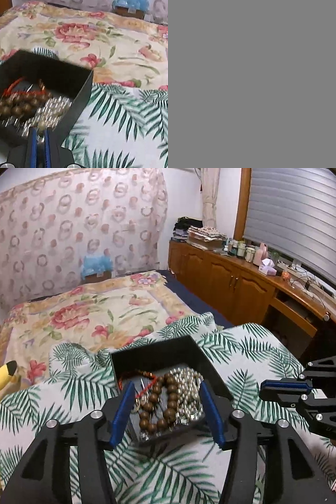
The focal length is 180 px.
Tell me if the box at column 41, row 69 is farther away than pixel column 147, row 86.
no
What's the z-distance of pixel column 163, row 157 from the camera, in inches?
8.3 inches
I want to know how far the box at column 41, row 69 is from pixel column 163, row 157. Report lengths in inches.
8.7 inches
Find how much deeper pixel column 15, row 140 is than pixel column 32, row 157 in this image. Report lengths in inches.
3.7 inches
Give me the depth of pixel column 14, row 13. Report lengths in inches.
46.9 inches
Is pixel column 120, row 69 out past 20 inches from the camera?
yes
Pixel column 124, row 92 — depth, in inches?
25.8 inches
